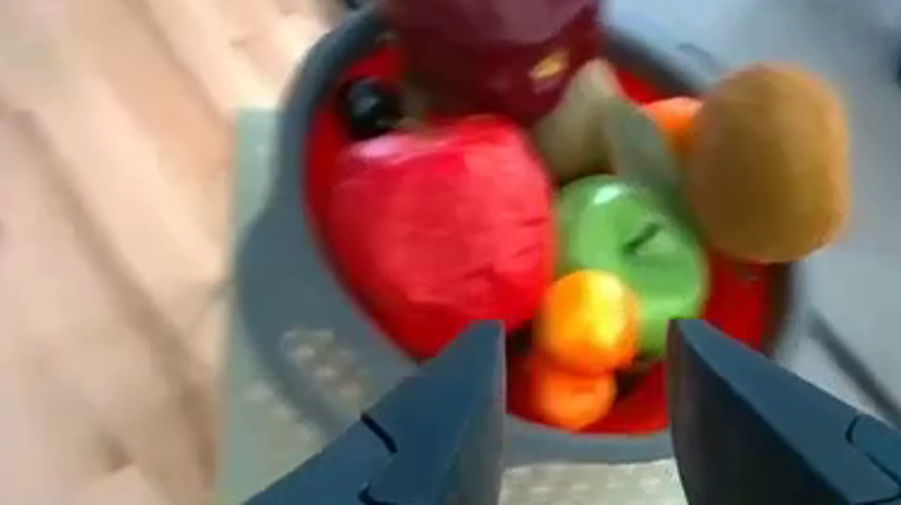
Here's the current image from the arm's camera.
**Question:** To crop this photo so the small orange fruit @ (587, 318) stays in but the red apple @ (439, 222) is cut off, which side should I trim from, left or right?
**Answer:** left

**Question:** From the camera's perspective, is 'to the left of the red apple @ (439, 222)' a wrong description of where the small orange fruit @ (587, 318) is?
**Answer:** yes

